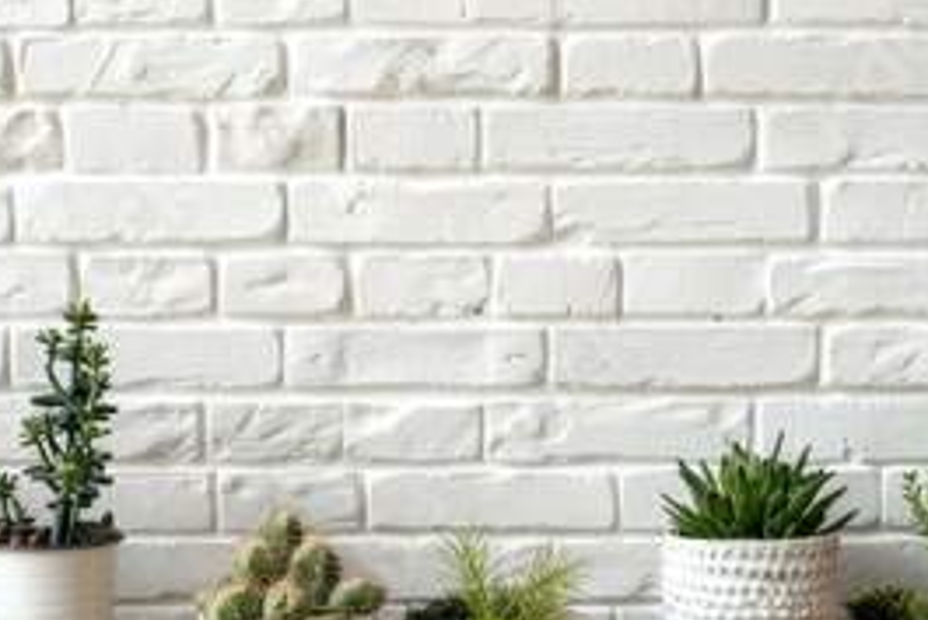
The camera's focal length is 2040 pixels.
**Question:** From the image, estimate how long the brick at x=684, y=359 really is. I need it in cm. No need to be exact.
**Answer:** 22 centimetres

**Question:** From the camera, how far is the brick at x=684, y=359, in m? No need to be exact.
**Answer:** 1.67 metres

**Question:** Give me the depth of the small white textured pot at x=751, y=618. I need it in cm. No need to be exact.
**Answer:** 152 centimetres

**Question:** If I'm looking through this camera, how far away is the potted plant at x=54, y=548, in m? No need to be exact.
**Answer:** 1.53 metres

